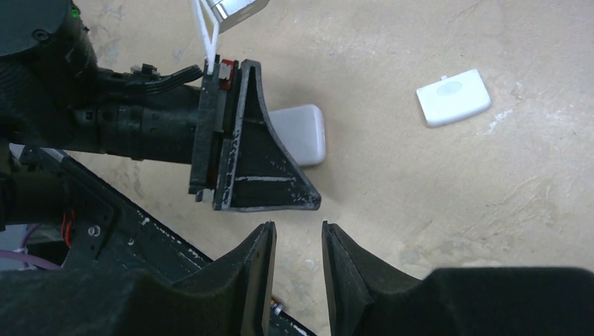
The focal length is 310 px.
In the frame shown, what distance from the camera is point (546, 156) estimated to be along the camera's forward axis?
22.3cm

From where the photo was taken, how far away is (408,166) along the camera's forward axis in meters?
0.26

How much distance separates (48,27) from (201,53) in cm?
22.6

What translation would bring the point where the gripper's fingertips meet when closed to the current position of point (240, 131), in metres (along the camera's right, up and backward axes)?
(-0.037, 0.052, -0.045)

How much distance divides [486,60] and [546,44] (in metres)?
0.04

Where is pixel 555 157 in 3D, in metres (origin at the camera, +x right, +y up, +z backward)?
(0.186, 0.011, -0.221)

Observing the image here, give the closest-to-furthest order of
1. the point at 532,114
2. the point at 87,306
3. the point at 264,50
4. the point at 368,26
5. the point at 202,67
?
the point at 87,306, the point at 532,114, the point at 368,26, the point at 264,50, the point at 202,67

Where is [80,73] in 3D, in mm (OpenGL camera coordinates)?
(-114, 51, -154)

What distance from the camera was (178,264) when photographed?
0.33 m

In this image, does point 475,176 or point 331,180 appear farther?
point 331,180

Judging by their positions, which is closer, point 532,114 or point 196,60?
point 532,114

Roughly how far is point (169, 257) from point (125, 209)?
8.6 cm

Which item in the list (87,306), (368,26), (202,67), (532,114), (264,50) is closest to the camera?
(87,306)

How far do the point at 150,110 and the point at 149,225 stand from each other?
20.4cm

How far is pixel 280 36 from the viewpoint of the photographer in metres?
0.31

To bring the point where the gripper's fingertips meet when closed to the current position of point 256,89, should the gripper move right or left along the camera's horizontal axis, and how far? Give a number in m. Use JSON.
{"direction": "left", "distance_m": 0.028}

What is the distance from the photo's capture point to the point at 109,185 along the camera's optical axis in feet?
1.25

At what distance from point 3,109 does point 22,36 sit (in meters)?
0.05

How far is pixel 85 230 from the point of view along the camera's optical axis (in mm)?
365

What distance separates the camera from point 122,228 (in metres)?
0.36

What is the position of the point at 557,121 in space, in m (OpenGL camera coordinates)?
(0.188, 0.038, -0.222)

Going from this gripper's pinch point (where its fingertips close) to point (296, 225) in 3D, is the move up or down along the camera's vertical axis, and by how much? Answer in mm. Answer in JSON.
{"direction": "down", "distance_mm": 23}

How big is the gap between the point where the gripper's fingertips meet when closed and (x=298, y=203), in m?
0.09

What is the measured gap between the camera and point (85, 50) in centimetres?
15.2

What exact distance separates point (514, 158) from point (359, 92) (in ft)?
0.44

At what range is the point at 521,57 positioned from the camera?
23.3 centimetres
